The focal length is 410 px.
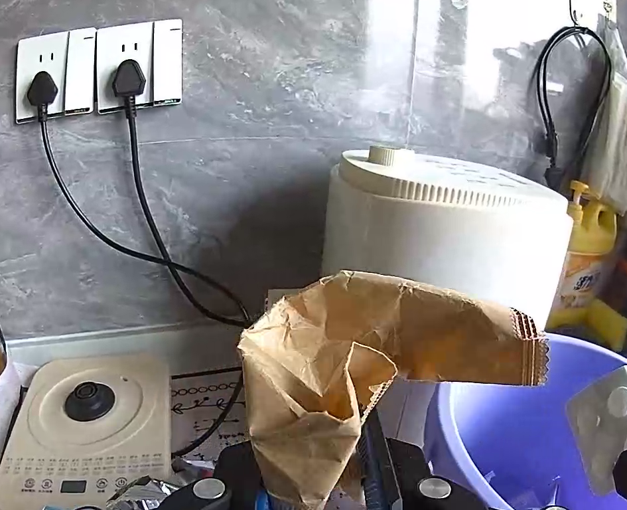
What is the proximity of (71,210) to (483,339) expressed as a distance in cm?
41.4

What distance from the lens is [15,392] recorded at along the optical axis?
0.36 m

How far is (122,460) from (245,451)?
27.9cm

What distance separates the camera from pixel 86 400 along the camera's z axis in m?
0.34

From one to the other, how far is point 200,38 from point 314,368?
1.238ft

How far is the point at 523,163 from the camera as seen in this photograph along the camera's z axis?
21.11 inches

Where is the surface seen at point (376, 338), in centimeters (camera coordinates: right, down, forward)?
(1.8, 2.4, 11.5)

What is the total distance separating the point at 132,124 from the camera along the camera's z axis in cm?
35.7

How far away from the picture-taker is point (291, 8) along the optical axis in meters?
0.38

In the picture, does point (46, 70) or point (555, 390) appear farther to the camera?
point (46, 70)

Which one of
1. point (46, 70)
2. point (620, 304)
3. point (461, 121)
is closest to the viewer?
point (46, 70)

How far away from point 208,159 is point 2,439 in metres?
0.37

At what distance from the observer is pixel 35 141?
337mm

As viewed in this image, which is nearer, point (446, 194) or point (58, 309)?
point (446, 194)

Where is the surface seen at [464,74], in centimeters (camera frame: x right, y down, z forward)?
(18.9, -23.6, 46.2)

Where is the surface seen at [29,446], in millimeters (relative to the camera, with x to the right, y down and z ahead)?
(-268, 167, 281)

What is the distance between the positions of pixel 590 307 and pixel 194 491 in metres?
0.72

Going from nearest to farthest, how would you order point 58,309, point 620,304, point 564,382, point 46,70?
point 564,382 → point 46,70 → point 58,309 → point 620,304

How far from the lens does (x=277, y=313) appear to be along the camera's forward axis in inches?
4.54

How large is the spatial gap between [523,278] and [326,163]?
255 millimetres

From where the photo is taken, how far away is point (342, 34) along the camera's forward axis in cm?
40.2

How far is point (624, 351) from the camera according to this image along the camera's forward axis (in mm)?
534

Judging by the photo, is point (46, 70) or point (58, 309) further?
point (58, 309)
